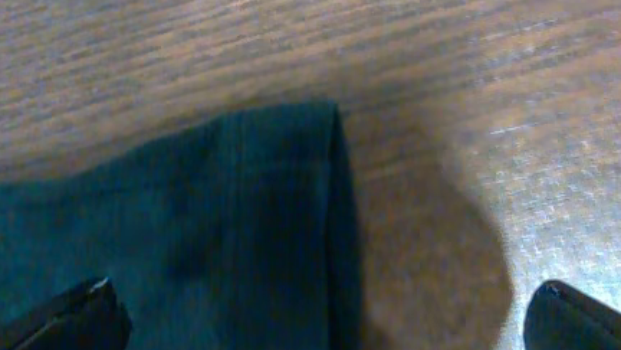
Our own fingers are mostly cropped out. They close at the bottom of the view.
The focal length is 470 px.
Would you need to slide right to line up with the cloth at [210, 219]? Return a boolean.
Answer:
false
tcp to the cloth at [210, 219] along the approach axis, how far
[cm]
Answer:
2.5 centimetres
